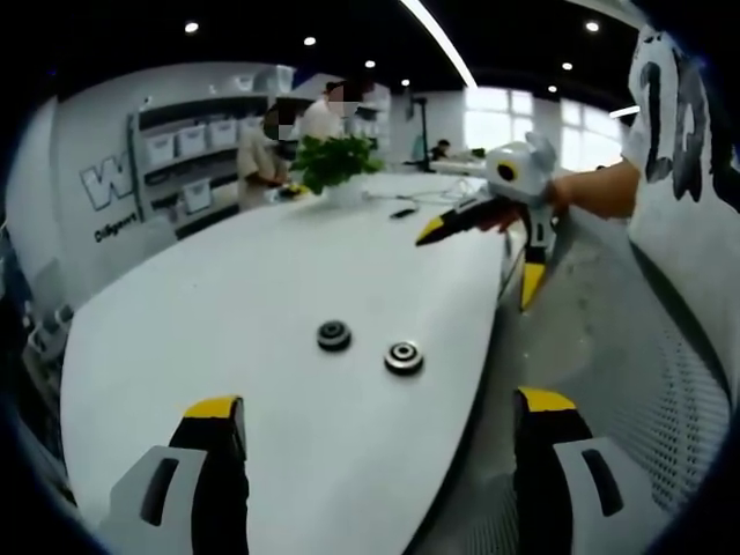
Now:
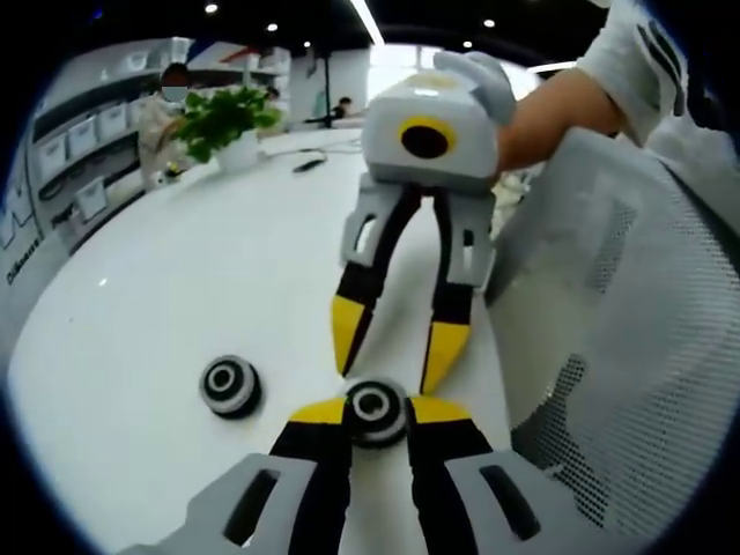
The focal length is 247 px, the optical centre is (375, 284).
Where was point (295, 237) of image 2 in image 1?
[386, 268]
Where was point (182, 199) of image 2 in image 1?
[296, 221]
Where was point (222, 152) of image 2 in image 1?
[333, 189]
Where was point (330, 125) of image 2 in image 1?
[427, 168]
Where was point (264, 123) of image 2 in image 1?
[369, 170]
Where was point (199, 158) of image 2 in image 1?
[313, 190]
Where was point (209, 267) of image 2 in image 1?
[326, 276]
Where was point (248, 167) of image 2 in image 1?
[353, 205]
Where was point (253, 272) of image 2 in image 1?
[356, 284]
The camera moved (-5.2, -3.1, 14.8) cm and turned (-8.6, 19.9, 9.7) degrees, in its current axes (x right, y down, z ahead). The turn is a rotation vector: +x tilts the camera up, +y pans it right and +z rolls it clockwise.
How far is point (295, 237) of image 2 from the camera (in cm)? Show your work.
Match in image 1: (386, 268)
Lens distortion: small
With the camera's turn undone = (386, 268) rotated by (8.6, -19.9, -9.7) degrees = (291, 234)
Disparity in x = 291 - 295 = -4 px, too small to triangulate
Depth by eye ≈ 29.1 cm
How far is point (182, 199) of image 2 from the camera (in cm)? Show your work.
Match in image 1: (296, 221)
Lens distortion: too large to triangulate
Depth by eye ≈ 49.8 cm
